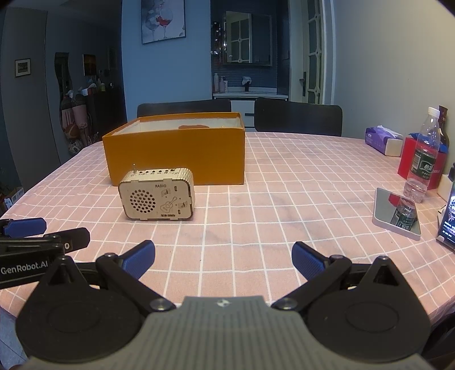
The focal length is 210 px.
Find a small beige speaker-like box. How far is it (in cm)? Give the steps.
Location: (150, 194)
Edge pixels: (155, 169), (157, 219)
Size in the image = sqrt((157 - 155)^2 + (219 - 169)^2) = 50 px
Physical size: about 7.5 cm
Distance from the camera = focal length * physical size / size in the image = 210 * 7.5 / 50 = 31.5 cm
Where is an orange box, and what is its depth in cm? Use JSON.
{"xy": [204, 143], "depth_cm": 36.9}
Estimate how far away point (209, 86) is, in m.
1.835
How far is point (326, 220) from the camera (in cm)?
31.0
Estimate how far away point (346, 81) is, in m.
0.934
